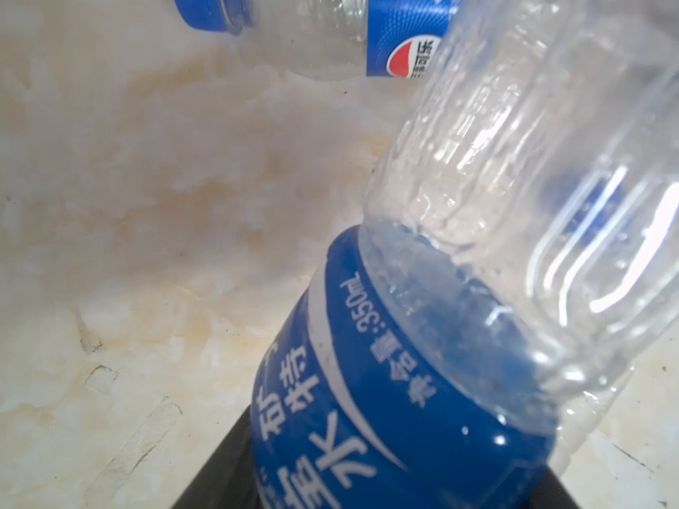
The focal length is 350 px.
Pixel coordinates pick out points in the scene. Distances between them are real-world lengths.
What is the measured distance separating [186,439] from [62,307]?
0.085 metres

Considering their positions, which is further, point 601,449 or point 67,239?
point 601,449

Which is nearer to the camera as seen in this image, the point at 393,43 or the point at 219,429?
the point at 393,43

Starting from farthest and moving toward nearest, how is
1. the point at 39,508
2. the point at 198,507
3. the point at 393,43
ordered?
the point at 39,508 > the point at 393,43 > the point at 198,507

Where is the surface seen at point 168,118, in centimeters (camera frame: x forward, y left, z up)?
(16.5, 7.8, 5.9)

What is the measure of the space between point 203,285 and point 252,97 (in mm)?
88

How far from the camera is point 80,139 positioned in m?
0.167

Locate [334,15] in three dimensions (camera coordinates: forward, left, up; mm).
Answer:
(116, 2, 77)

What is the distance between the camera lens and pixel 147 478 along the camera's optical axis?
20.0 cm

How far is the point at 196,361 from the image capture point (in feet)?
0.618

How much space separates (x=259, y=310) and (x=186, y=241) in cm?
4.7

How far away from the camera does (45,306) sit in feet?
0.597

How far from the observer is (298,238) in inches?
6.96

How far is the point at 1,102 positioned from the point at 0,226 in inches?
2.04

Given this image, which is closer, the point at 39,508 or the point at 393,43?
the point at 393,43

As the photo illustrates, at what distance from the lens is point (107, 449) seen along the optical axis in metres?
0.196

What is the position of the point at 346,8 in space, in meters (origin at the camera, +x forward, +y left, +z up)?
(0.113, -0.003, 0.078)

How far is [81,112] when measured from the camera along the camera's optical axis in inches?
6.50

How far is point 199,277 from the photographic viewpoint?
180 millimetres

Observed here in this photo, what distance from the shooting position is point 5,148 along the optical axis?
0.168 meters

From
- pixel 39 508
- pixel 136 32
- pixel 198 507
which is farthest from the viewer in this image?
pixel 39 508

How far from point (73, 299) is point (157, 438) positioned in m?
0.077

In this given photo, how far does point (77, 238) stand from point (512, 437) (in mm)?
193
